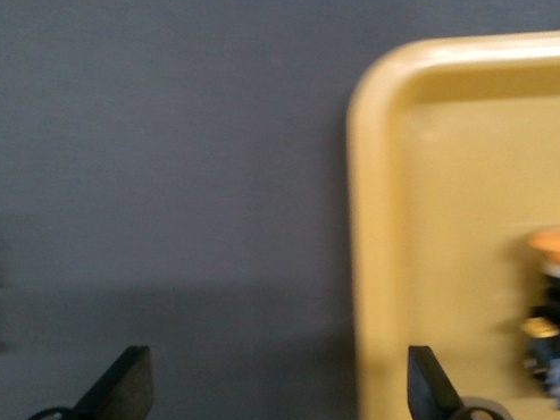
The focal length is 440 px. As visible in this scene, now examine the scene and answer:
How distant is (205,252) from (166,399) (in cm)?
8.5

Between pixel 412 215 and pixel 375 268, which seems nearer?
pixel 375 268

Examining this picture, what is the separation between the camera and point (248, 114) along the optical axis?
0.228 meters

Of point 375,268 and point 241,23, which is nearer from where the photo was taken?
point 375,268

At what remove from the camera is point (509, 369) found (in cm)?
21.8

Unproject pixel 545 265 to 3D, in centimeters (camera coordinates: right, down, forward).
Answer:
(11.9, 2.5, 19.0)

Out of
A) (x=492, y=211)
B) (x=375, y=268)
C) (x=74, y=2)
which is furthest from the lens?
(x=74, y=2)

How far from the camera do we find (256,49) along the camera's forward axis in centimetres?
22.5

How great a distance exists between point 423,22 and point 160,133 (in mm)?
146

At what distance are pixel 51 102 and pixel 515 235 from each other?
252 millimetres

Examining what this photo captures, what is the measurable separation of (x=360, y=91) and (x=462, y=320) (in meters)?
0.126

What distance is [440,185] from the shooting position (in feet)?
0.706

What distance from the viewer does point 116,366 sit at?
0.447ft

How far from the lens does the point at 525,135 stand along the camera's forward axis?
0.686 feet

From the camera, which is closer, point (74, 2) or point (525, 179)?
point (525, 179)

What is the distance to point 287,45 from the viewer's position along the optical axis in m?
0.223

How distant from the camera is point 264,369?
9.28 inches

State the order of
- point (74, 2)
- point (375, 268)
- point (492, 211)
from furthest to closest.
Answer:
1. point (74, 2)
2. point (492, 211)
3. point (375, 268)

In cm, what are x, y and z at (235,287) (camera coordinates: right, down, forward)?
(-2.3, 4.1, 23.5)

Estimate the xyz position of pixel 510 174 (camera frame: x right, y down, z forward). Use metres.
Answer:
(0.114, -0.018, 0.211)

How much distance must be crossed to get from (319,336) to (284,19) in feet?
0.541

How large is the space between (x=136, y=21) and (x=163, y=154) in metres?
0.071

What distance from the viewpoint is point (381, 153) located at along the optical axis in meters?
0.187
